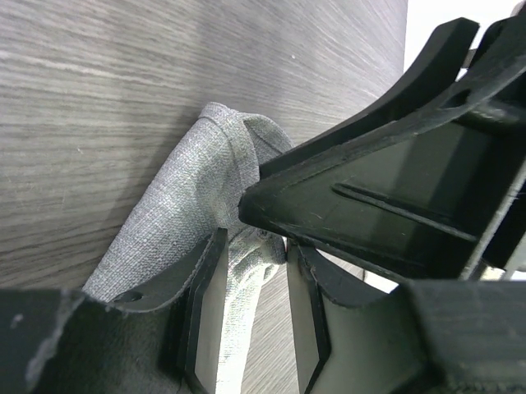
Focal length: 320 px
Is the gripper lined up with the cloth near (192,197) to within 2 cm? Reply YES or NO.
NO
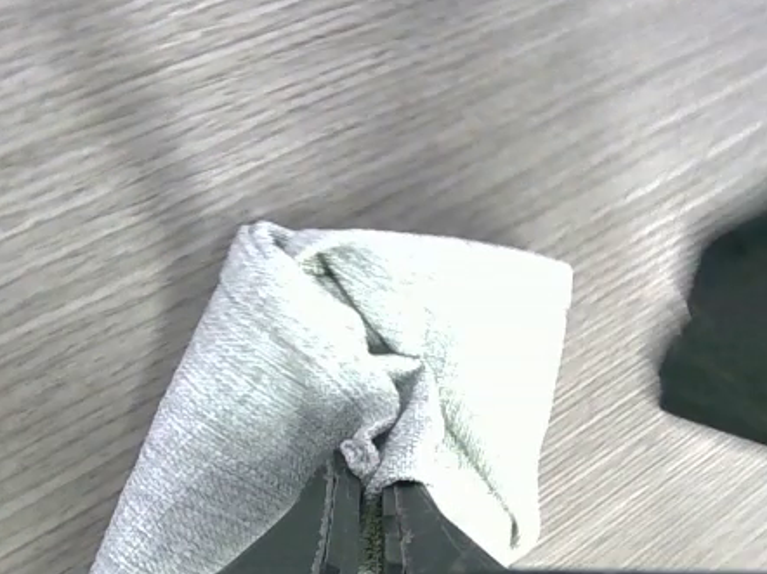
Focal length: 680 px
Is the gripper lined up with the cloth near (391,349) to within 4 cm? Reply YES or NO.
YES
